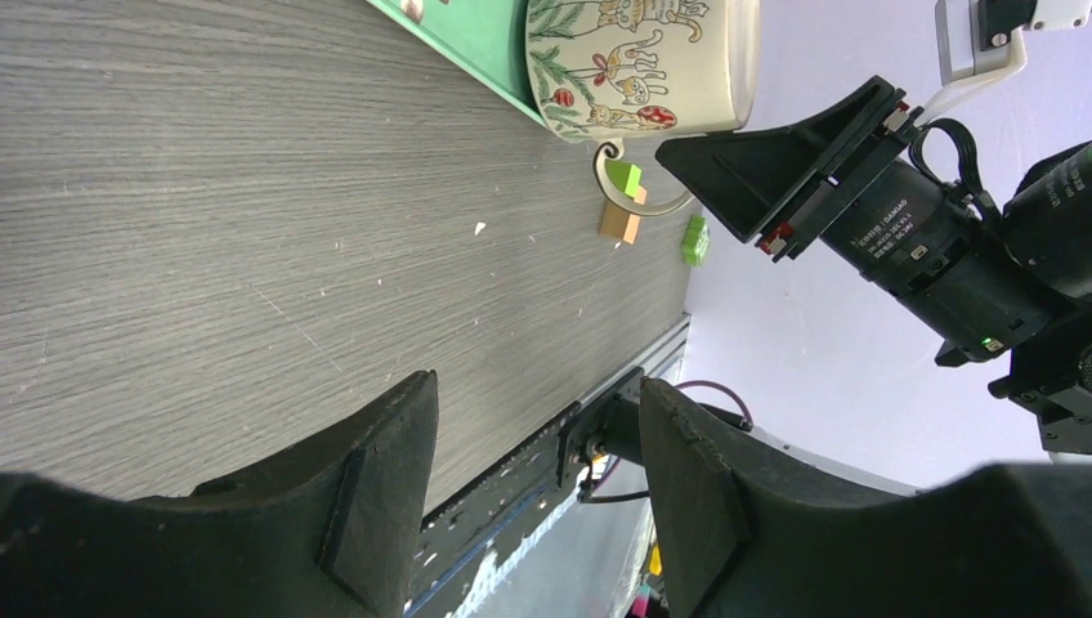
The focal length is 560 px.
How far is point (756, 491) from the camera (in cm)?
6.6
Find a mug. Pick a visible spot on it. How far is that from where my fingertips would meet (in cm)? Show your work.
Where the fingertips would meet: at (536, 379), depth ≈ 14.9 cm
Mug: at (643, 65), depth ≈ 28.5 cm
Ahead = object depth - fingertip depth = 28.5 - 14.9 = 13.6 cm
Right of the fingertips ≈ 5.2 cm
Down from the fingertips ≈ -14.5 cm
Straight-line distance = sqrt(ahead^2 + right^2 + down^2) = sqrt(13.6^2 + 5.2^2 + (-14.5)^2) = 20.5 cm
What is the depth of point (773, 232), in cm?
30.3
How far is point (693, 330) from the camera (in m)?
0.857
